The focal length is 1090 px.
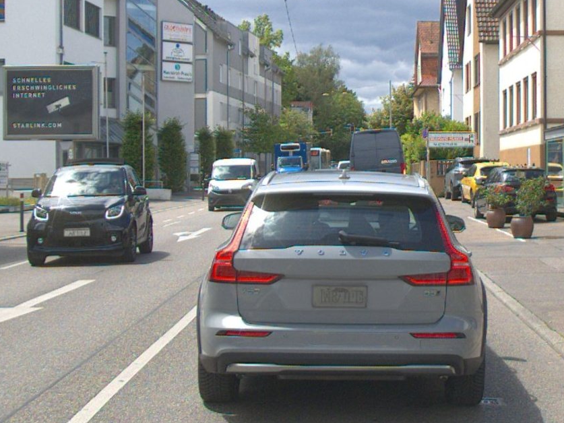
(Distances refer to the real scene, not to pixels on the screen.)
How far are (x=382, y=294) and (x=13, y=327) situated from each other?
17.7ft

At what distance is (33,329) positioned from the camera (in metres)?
10.6

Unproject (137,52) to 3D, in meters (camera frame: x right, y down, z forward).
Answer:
(-8.60, -9.10, 65.93)

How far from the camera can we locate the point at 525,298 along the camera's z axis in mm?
12595

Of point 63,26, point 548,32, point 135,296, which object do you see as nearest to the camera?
point 135,296

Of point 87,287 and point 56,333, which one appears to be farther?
point 87,287

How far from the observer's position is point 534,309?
38.1 feet

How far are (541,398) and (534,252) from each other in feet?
39.1

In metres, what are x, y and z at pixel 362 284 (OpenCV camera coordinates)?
(0.46, 0.40, 6.24)

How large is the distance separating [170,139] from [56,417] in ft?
172

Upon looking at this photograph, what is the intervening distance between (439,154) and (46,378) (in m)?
47.3

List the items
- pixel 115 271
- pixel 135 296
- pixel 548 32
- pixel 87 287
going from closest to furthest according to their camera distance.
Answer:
1. pixel 135 296
2. pixel 87 287
3. pixel 115 271
4. pixel 548 32

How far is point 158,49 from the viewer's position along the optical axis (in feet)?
202

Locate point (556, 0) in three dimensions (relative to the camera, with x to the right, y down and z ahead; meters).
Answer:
(9.39, -6.88, 36.35)

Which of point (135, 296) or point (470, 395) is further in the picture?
point (135, 296)

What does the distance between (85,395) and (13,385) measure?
541 millimetres

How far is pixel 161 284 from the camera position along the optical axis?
14514 millimetres

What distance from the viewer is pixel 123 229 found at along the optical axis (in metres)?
17.8

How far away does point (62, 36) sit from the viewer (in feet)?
169

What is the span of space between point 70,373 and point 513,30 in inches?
1446

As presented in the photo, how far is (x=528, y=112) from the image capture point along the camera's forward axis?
130ft

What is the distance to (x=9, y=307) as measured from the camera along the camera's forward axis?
12189mm

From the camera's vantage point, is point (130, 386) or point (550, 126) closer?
point (130, 386)
